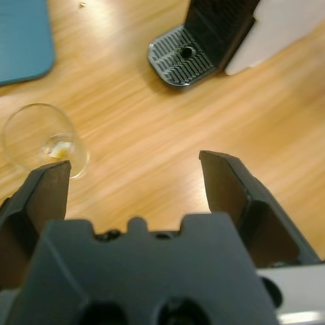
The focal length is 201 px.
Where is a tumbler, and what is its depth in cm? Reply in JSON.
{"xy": [45, 141], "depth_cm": 28.5}
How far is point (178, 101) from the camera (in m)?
0.297
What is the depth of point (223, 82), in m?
0.302
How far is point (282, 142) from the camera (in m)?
0.288
